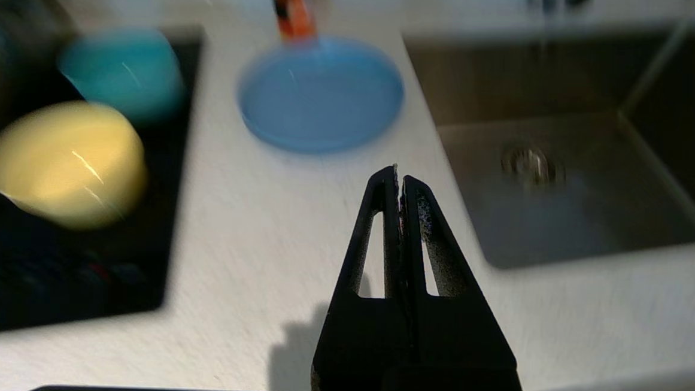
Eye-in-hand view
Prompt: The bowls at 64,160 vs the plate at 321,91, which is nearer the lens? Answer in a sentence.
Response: Of the bowls at 64,160 and the plate at 321,91, the lower depth value goes to the bowls.

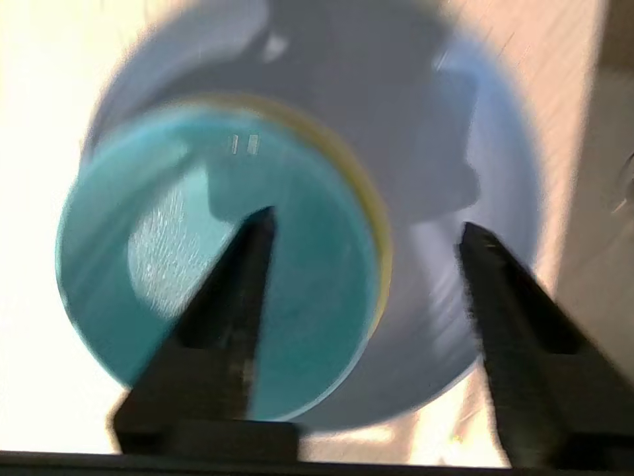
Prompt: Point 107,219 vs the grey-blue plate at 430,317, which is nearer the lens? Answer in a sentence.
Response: Of point 107,219 and the grey-blue plate at 430,317, the lower depth value goes to point 107,219.

